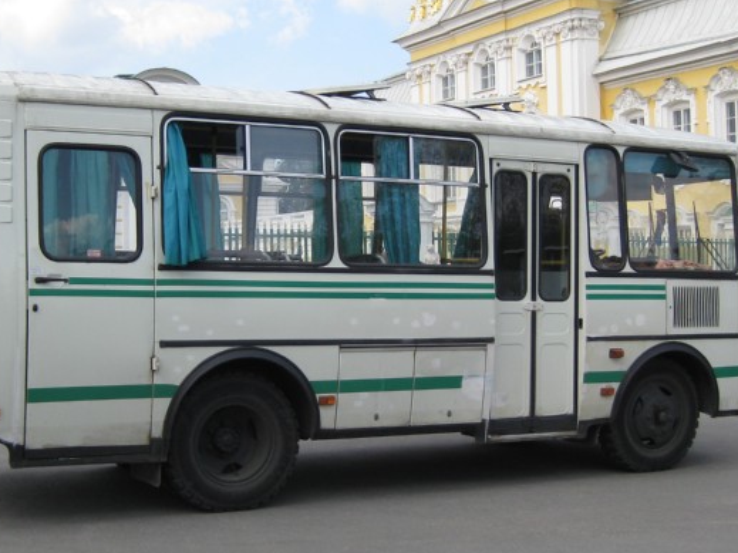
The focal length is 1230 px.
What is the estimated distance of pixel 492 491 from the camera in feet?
32.6

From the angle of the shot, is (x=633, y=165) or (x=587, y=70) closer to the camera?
(x=633, y=165)

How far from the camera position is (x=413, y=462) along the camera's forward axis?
11449mm

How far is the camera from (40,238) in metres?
8.19

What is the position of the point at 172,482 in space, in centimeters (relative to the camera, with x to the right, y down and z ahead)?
(-139, 147, 872)

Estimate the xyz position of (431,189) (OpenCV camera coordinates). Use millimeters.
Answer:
(498, -692, 9876)

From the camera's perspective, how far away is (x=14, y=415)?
8.07 metres

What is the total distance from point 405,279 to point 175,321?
1941 millimetres

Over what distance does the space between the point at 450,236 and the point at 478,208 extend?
395 millimetres

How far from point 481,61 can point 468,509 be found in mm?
41345

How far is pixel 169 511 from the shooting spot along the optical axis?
8.87 m

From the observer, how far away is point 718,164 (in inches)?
461

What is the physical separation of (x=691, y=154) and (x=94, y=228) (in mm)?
5786

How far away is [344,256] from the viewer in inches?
368

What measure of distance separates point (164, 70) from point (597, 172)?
12.8 ft

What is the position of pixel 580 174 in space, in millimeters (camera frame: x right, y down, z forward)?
(1816, -878, 10671)

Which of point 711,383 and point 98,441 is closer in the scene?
point 98,441

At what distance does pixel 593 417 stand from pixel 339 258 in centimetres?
284

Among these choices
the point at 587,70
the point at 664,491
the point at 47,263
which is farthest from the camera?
the point at 587,70

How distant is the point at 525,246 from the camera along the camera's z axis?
1033 cm

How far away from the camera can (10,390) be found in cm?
805

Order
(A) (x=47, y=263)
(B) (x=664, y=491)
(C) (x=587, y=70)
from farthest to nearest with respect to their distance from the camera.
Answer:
1. (C) (x=587, y=70)
2. (B) (x=664, y=491)
3. (A) (x=47, y=263)

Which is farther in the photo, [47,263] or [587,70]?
[587,70]
